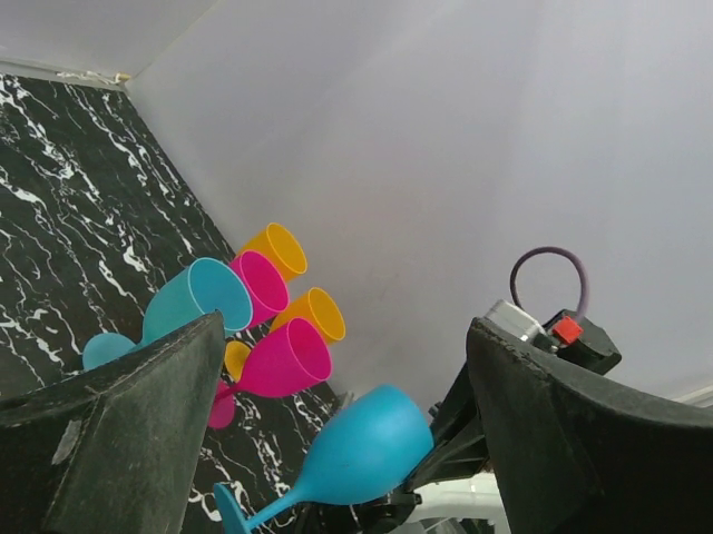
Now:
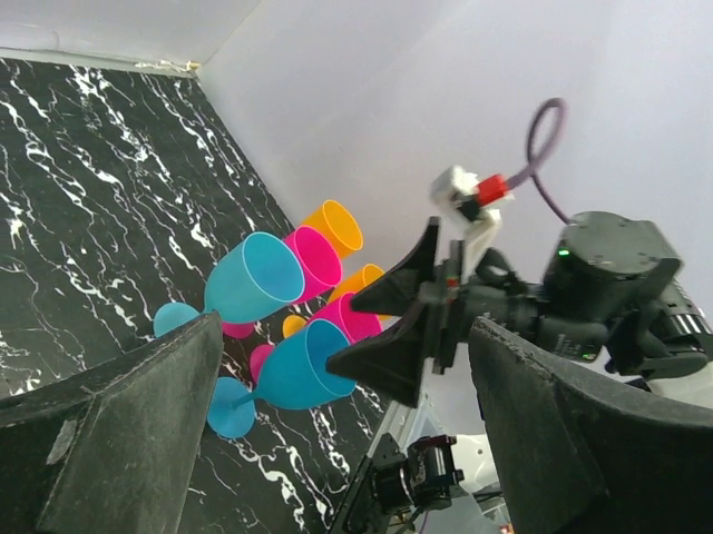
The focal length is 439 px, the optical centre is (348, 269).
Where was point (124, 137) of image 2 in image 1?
[46, 152]
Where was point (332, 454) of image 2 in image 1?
[278, 485]
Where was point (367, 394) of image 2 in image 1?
[310, 419]
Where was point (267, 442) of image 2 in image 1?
[211, 479]
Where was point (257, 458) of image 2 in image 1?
[201, 498]
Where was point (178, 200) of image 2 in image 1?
[109, 221]
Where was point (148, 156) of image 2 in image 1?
[74, 173]
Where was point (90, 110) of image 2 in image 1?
[6, 121]
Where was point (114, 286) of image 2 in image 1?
[36, 317]
